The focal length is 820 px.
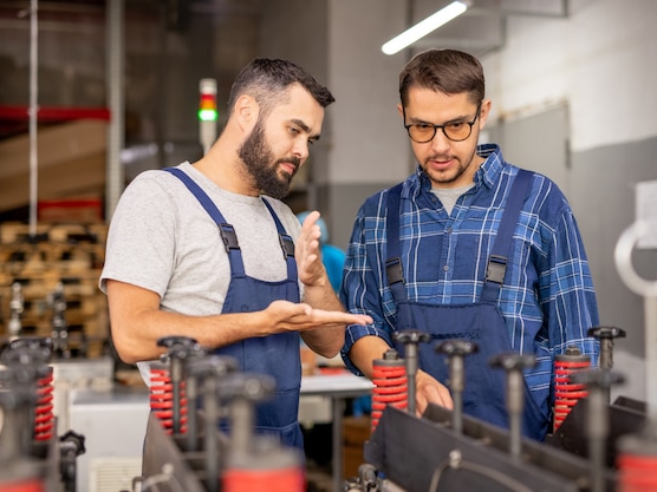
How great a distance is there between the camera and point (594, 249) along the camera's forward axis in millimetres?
4289

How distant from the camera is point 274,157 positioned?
1.84 meters

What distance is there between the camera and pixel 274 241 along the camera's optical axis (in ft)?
6.14

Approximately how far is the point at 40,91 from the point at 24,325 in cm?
283

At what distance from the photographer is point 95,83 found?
740 centimetres

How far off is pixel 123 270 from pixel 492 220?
829mm

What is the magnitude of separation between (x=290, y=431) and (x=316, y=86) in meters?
0.79

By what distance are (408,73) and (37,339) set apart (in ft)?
3.30

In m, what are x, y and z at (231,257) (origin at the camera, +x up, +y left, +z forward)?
(-0.02, 0.21, 1.72)

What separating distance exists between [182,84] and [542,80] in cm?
374

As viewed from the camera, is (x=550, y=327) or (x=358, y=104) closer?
(x=550, y=327)

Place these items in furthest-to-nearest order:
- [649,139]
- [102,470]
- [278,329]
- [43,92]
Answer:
[43,92]
[649,139]
[102,470]
[278,329]

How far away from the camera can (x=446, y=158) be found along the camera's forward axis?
186cm

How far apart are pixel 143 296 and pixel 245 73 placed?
622 millimetres

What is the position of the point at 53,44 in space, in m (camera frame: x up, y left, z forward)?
(1.84, 2.50, 7.45)

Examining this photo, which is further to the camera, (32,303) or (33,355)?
(32,303)

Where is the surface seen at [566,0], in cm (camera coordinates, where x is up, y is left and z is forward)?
(139, -135, 463)

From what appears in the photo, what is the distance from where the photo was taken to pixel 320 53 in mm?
6230

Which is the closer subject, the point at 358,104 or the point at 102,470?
the point at 102,470

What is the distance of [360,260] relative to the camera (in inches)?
79.5

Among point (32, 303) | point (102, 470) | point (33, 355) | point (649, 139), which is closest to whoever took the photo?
point (33, 355)

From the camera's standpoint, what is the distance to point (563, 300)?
71.7 inches

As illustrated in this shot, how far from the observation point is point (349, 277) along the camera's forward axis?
6.68ft
